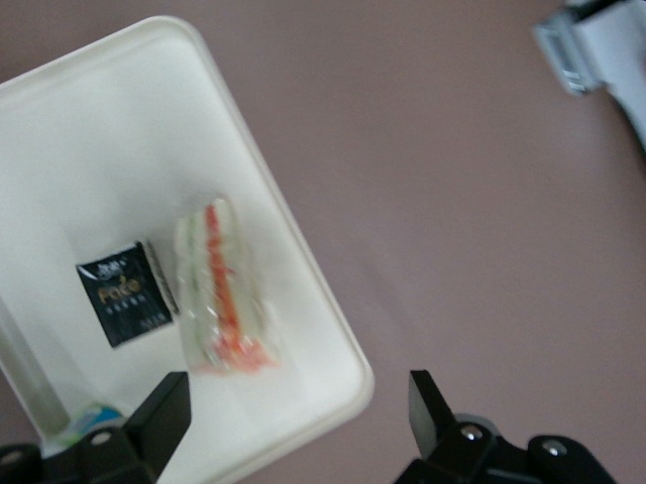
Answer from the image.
fingertip centering move for the tray @ 92,151: left by 8 in / up by 4 in
Euclidean distance to the small black pack @ 127,292 from fingertips: 8 in
the sandwich @ 218,292 horizontal side vs hand: left
forward reach from the fingertips to the tray @ 92,151: 7 in
forward gap from the jaw tips along the gripper's pointing direction to the sandwich @ 218,292: 6 in
